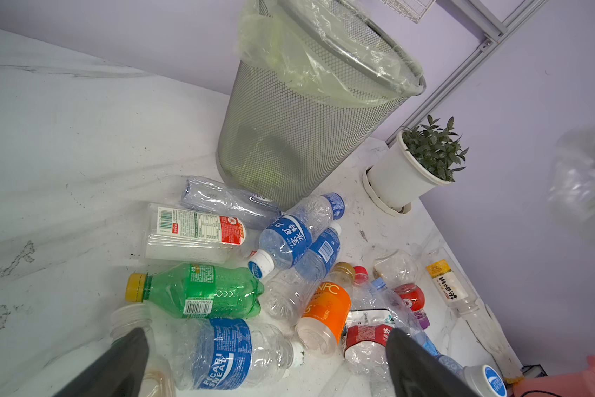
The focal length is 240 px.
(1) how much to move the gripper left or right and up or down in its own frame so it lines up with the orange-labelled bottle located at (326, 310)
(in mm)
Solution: right 84 / down 182
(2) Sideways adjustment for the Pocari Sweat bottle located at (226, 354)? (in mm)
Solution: left 43
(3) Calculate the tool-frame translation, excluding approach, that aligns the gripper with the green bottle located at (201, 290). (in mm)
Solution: left 76 / down 116
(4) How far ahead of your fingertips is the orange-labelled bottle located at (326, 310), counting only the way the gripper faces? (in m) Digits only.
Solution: 0.174
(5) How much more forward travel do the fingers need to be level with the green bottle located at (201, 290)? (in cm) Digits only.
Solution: 14.6
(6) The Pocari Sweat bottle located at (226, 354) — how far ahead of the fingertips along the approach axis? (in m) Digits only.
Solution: 0.098
